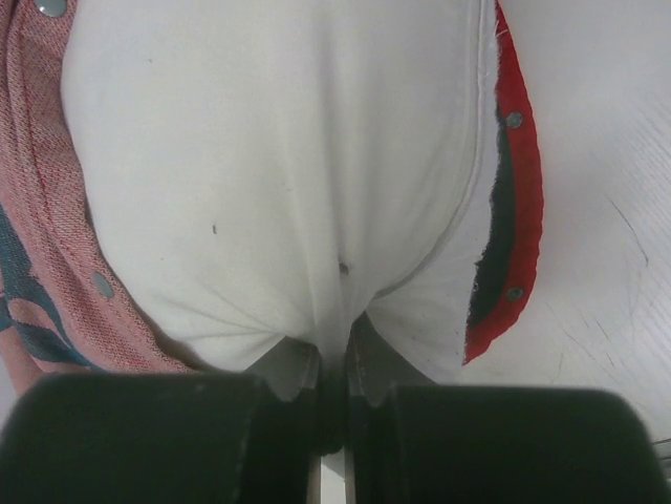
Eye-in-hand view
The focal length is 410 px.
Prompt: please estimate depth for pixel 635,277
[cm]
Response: ~26.1 cm

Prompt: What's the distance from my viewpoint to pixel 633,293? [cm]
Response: ~26.3 cm

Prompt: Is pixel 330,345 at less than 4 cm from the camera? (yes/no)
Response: No

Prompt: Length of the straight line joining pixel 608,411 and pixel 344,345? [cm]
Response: ~7.1 cm

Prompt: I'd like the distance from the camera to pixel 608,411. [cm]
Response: ~3.1 cm

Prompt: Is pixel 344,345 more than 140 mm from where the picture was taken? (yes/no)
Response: No

